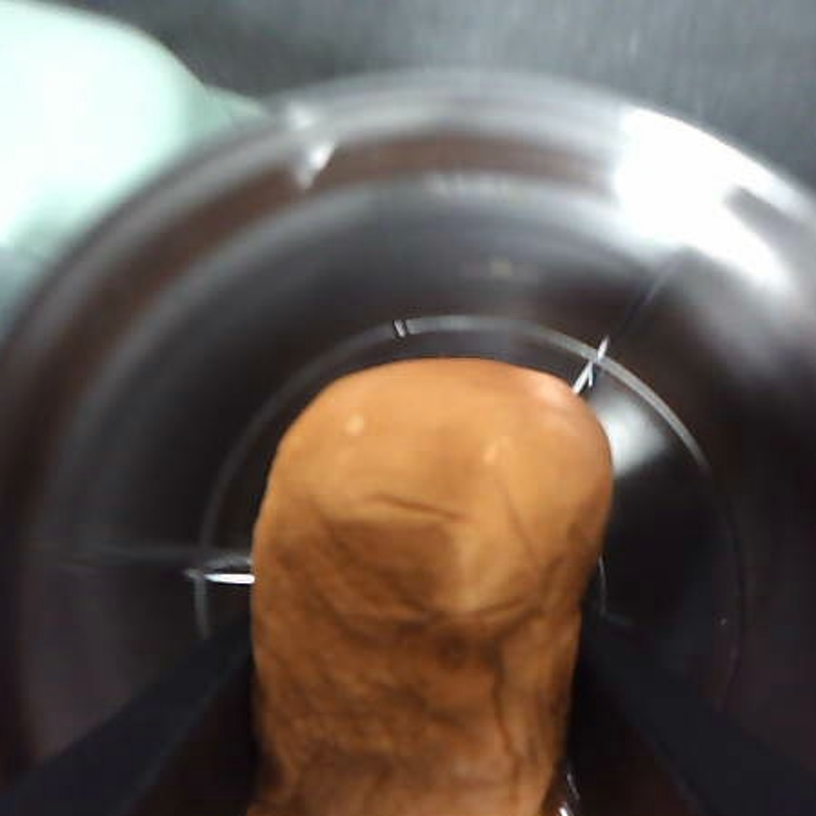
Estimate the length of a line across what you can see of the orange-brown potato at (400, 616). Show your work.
Actual span ~ 4.0 cm
Opposite edges: (251, 611), (579, 623)
Span in the image = sqrt((579 - 251)**2 + (623 - 611)**2) = 328 px
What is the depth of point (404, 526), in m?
0.091
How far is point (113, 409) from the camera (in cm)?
15.1
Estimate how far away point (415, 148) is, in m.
0.143
